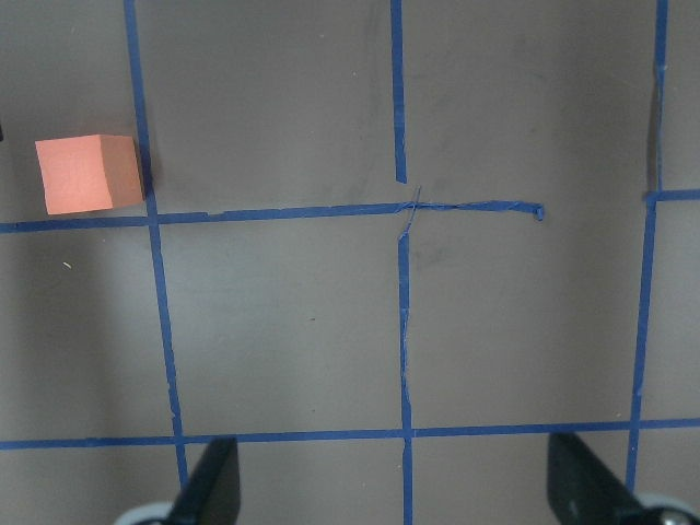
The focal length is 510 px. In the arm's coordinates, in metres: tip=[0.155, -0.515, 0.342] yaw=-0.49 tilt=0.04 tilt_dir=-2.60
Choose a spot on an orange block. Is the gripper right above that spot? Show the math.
Orange block: pixel (89, 172)
Spot straight below the gripper: (374, 274)
Error right in the image ~ -0.241 m
Error up in the image ~ 0.104 m
Image right, in the arm's axes = (cos(yaw), sin(yaw)) = (cos(-0.49), sin(-0.49)) = (0.882, -0.471)
Image up, in the arm's axes = (-sin(yaw), cos(yaw)) = (0.471, 0.882)
Move = error right * image right + error up * image up = -0.241 * (0.882, -0.471) + 0.104 * (0.471, 0.882) = (-0.164, 0.205) m
New position = tip + move = (0.155, -0.515) + (-0.164, 0.205) = (-0.009, -0.310) m
Distance to move = sqrt((-0.164)**2 + 0.205**2) = 0.263 m
Lined up (within 0.02 m)? 0.263 >= 0.02, so no
